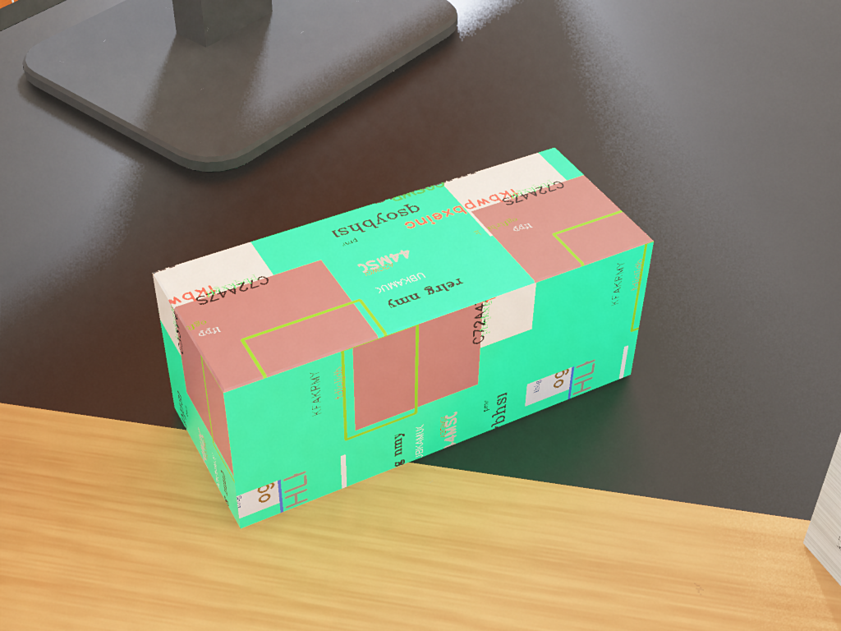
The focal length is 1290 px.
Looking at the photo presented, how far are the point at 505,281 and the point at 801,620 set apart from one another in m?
0.165

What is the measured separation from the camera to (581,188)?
0.535m

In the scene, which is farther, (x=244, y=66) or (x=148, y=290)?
(x=244, y=66)

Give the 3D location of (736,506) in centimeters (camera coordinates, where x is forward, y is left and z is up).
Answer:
(50.8, -12.5, -7.5)

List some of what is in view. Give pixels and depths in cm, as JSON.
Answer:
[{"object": "box", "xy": [399, 329], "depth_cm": 47.0}]

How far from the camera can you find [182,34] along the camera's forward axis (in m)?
0.751

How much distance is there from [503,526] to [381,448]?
2.23 inches

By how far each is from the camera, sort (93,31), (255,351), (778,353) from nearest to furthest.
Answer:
(255,351)
(778,353)
(93,31)

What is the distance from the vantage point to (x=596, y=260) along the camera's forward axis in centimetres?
50.1

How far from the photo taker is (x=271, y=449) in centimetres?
47.6

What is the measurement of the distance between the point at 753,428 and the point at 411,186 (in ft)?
0.725

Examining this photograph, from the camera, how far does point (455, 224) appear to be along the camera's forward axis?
1.692 ft

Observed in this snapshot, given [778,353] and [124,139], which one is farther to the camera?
[124,139]

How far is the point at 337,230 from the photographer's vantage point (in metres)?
0.512

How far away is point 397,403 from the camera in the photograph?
1.623ft

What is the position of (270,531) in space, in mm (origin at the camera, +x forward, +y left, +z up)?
(495, 58, -83)

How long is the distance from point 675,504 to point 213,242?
0.258 metres

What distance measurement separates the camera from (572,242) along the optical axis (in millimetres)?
508
